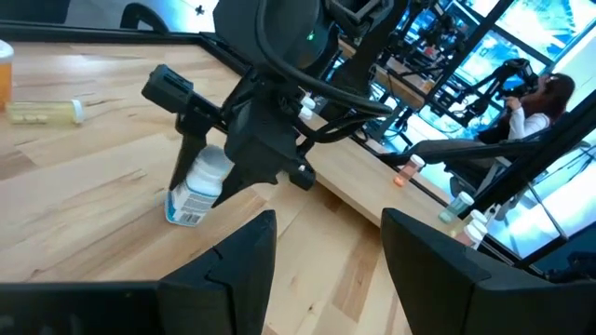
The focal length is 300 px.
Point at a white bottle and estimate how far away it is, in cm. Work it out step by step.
Location: (191, 199)
Edges: (186, 178), (215, 200)
Size in pixels = sqrt((215 - 186)**2 + (200 - 178)**2) = 36 px
Real size ~ 3.8 cm
Depth = focal length * real size / size in pixels = 300 * 3.8 / 36 = 31.7 cm
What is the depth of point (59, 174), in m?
0.297
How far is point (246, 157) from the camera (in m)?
0.228
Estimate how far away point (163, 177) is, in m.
0.361
